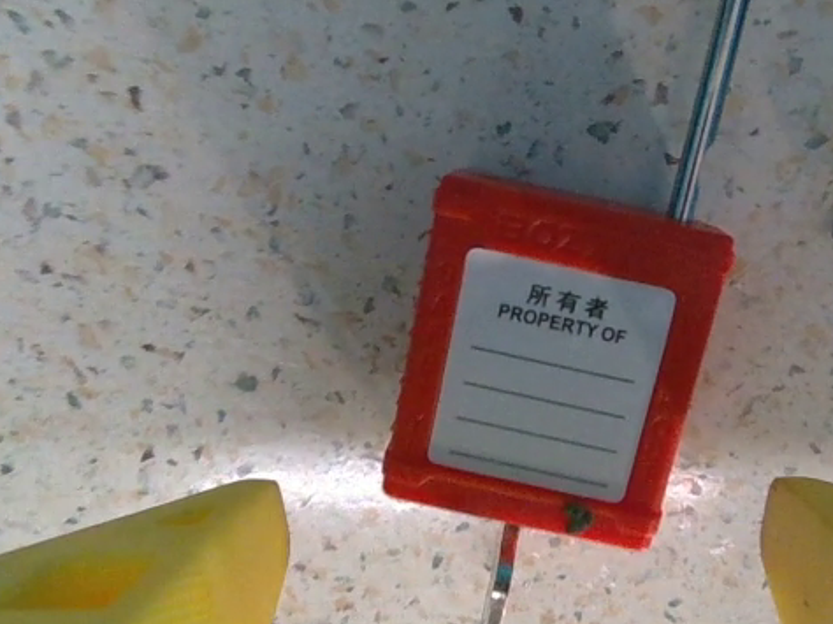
> Is the shortest distance from the red padlock at [557, 361] to the gripper's pointing ray at most 9mm? Reply YES or NO.
NO.
> Vertically in the image, from the red padlock at [557, 361] to the thin metal blade at [499, 605]: up or down?
down
